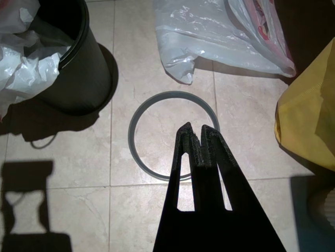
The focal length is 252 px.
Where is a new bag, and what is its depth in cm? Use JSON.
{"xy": [203, 35], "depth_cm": 69.4}
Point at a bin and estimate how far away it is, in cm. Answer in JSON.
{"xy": [84, 79], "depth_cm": 56.7}
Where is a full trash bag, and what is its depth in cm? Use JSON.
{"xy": [3, 66], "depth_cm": 42.0}
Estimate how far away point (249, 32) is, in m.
0.66
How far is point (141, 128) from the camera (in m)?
0.70
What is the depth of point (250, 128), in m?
0.69
